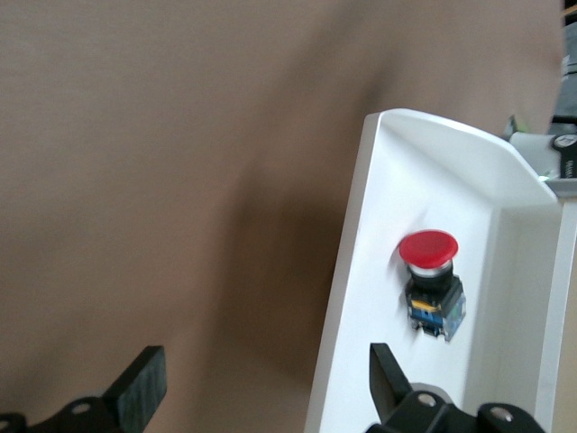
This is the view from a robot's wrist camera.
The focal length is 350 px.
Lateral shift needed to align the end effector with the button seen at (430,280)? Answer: right by 120 mm
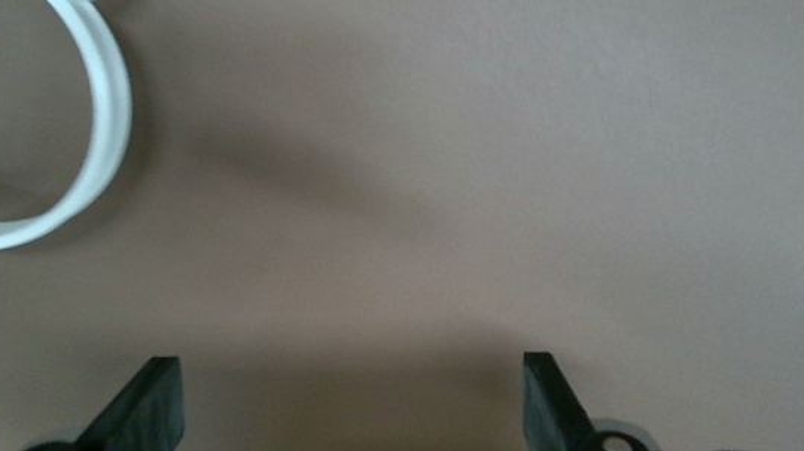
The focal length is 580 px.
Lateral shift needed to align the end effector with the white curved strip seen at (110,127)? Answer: left by 133 mm
